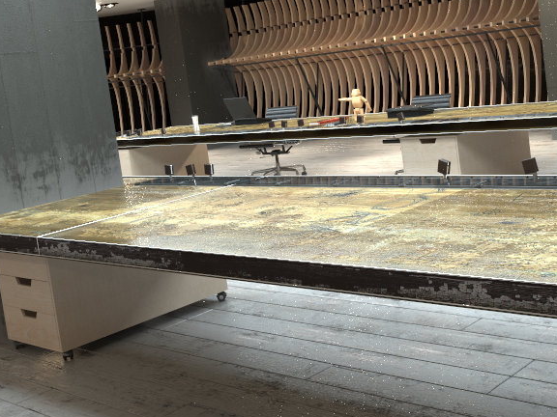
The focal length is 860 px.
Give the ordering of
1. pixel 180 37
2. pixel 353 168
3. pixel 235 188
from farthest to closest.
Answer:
pixel 180 37 → pixel 353 168 → pixel 235 188

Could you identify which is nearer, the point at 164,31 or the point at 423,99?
the point at 423,99

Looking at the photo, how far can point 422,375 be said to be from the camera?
12.0ft

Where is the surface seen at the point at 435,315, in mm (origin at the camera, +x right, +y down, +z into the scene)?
(808, 546, 4429)

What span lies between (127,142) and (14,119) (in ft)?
18.1

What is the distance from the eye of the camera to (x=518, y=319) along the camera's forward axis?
13.7ft

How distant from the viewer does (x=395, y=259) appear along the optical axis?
2.65 metres

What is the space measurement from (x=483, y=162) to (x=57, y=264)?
12.6ft

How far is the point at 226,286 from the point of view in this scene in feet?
17.4

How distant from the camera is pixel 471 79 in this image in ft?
41.0

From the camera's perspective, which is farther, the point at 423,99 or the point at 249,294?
the point at 423,99

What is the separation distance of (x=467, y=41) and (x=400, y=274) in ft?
34.7

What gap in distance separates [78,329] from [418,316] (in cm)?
176

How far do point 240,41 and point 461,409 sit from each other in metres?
13.1

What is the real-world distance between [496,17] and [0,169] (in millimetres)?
8459

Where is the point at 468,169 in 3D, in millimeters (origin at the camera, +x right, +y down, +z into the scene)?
(1535, -314, 6854)

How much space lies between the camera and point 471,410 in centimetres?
327

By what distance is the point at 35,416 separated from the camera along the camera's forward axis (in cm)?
389

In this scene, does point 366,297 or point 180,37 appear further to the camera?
point 180,37

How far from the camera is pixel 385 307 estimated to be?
468cm

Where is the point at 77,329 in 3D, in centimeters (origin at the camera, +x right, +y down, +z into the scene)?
(-104, 62, 459)

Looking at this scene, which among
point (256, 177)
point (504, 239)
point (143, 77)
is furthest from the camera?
point (143, 77)

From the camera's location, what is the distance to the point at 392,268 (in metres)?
2.50
